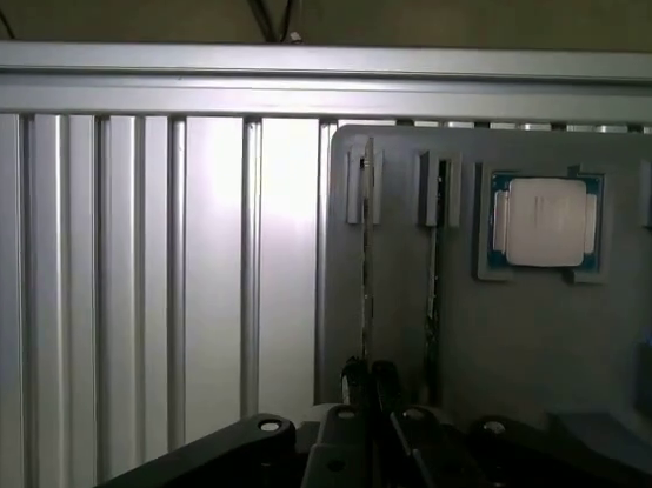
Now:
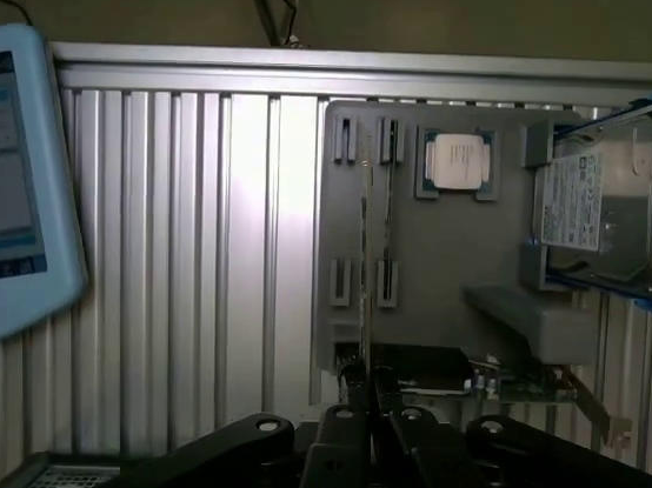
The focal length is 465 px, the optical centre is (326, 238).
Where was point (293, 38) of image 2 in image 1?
[294, 35]
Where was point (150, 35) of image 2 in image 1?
[138, 36]
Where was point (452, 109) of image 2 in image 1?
[534, 138]
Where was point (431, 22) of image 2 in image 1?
[454, 17]
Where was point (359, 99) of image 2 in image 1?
[384, 122]
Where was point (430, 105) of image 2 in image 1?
[496, 130]
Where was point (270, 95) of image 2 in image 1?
[246, 118]
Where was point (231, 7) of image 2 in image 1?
[228, 3]
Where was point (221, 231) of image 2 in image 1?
[175, 326]
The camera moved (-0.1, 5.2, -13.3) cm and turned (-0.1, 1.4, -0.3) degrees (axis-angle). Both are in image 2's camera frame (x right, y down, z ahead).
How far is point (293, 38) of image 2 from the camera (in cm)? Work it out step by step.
Match in image 1: (294, 35)
Lens distortion: small
Without the rotation = (294, 35) rotated by (0.1, -1.4, 0.3) degrees = (284, 33)
Parallax in x = 284 - 293 = -9 px, too small to triangulate
Depth by eye: about 82.9 cm
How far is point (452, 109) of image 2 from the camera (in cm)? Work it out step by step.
Match in image 1: (534, 138)
Lens distortion: small
Without the rotation = (534, 138) rotated by (0.1, -1.4, 0.3) degrees = (521, 139)
Parallax in x = 521 - 452 = 69 px
Pixels from centre = 521 - 326 = 195 px
Depth = (focal length * move right - pixels from centre * move ahead) / parallax = (465 * (-0.1) - 195 * (-13.3)) / 69 = (-46.5 - (-2593.5)) / 69 = 2547 / 69 = 36.9 cm
